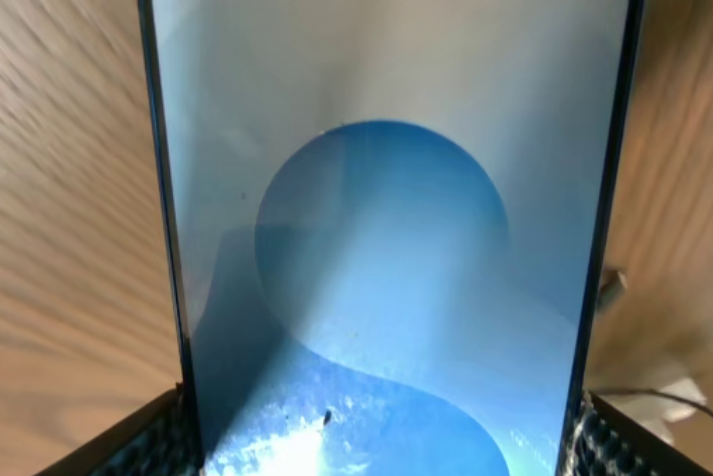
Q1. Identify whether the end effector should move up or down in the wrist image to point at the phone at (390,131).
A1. Up

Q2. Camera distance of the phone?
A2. 7.1 cm

